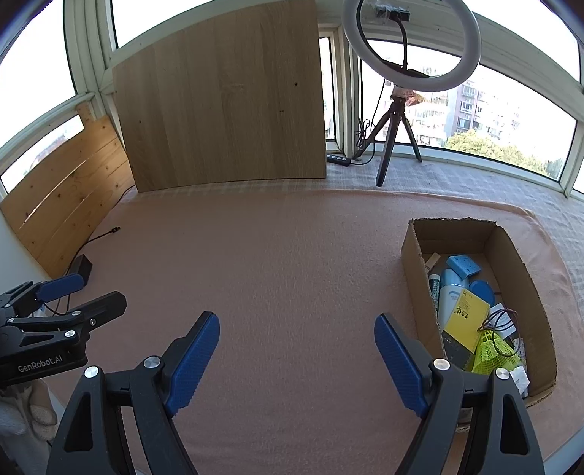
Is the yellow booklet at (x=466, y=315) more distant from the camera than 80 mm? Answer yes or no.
Yes
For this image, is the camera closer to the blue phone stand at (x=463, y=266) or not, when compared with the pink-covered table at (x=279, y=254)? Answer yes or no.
Yes
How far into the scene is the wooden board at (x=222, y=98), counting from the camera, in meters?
Roughly 0.424 m.
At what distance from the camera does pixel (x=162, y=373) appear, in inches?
Depth: 2.4 in.
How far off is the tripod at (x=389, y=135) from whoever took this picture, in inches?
I'd estimate 16.5 in.
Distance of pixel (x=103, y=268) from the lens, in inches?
It's about 15.0 in away.
